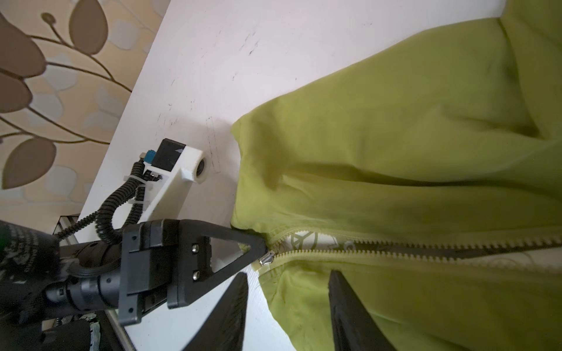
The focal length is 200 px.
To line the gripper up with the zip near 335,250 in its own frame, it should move 4 cm to the right and 5 cm down.
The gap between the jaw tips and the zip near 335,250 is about 9 cm.
